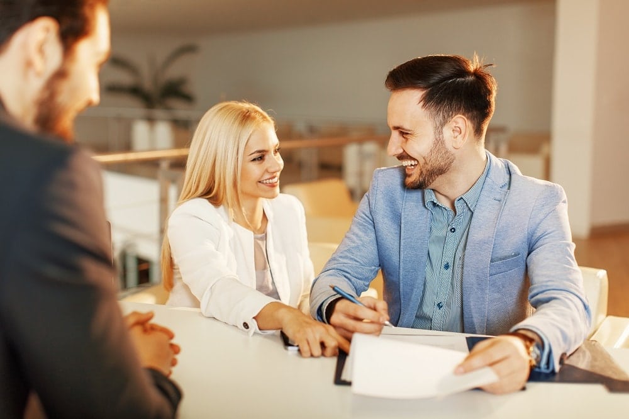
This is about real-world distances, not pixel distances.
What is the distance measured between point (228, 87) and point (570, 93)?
1043cm

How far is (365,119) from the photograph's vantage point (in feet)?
40.5

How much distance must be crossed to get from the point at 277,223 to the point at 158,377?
1.34 metres

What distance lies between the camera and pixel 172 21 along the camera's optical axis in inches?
486

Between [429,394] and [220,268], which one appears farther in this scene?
[220,268]

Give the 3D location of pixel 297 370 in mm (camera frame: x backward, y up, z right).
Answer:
(-1279, -309, -33)

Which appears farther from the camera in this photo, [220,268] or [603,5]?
[603,5]

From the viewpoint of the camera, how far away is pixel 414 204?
1890mm

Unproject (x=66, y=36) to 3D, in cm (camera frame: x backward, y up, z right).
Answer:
(-76, 20, -28)

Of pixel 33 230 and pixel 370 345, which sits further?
pixel 370 345

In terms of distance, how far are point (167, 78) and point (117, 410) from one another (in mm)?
14541

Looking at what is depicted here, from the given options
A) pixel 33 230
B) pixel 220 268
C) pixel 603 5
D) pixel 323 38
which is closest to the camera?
pixel 33 230

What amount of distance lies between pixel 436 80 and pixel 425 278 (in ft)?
1.79

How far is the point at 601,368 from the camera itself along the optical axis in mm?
1289

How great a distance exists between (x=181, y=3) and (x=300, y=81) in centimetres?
420

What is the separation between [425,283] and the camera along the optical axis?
185cm

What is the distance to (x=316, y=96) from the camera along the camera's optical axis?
1348cm

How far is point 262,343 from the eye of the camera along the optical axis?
145 centimetres

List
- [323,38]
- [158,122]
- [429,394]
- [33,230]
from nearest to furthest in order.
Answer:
[33,230], [429,394], [158,122], [323,38]

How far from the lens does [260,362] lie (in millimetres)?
1323

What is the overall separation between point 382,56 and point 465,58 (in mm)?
10383

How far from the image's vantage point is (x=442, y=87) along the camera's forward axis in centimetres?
182

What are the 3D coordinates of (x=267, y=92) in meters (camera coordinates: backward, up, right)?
(-14.70, 2.58, -1.05)
